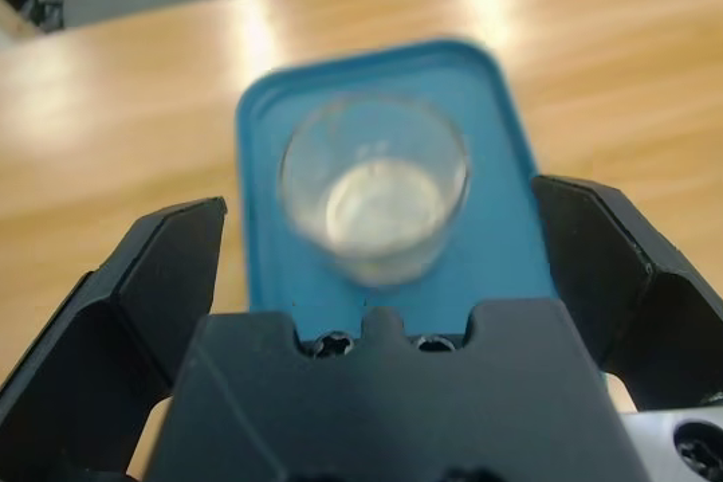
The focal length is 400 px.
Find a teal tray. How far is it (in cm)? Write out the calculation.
Location: (492, 118)
Edge pixels: (243, 221), (536, 173)
Size in pixels = sqrt((536 - 243)^2 + (221 - 173)^2) = 297 px
True size: about 17.0 cm
Depth = focal length * true size / size in pixels = 400 * 17.0 / 297 = 22.9 cm
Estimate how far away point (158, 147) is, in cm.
26.1
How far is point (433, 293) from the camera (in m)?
0.21
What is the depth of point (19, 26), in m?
0.69
